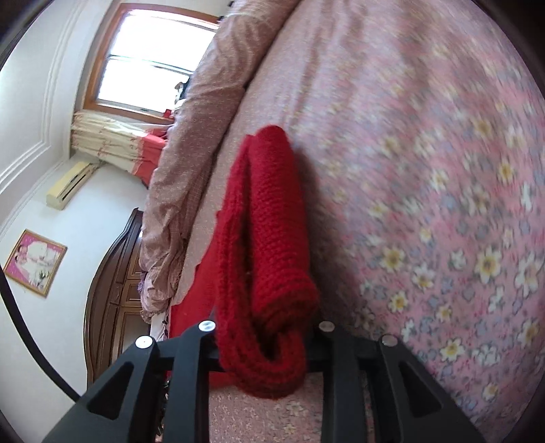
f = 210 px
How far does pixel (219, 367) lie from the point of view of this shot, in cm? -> 6.7 cm
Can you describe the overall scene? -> A black gripper is at a red cloth that lies bunched up on a flower-patterned sheet. The view is tilted, with a bright window, a white wall with a picture and dark wooden furniture in the background.
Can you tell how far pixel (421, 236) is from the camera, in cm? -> 6.4 cm
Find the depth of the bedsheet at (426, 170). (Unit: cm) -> 6.3 cm
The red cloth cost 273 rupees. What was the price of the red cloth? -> The red cloth cost 273 rupees.
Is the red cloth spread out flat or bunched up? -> The red cloth is bunched up into a long, narrow shape.
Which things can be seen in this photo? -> A red cloth, a flower-patterned sheet, black gripper fingers, a window, dark wooden furniture and a picture on a white wall are in view.
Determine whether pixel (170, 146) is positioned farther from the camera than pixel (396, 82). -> Yep
